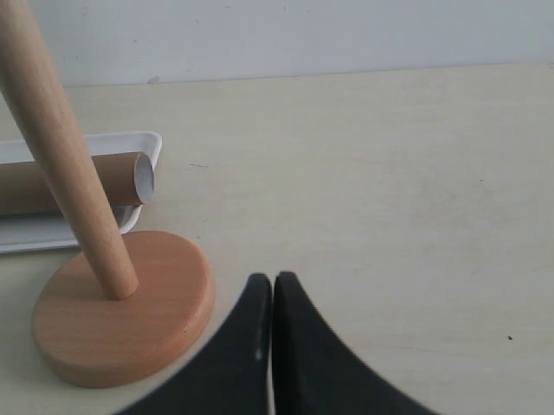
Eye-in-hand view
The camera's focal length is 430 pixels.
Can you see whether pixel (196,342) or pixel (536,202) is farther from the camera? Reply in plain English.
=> I think pixel (536,202).
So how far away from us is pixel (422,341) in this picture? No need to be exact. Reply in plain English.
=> It's 28 cm away.
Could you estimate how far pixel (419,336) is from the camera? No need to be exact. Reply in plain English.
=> Depth: 29 cm.
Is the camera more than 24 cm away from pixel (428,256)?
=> Yes.
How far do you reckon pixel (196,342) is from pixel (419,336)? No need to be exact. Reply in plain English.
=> 15 cm
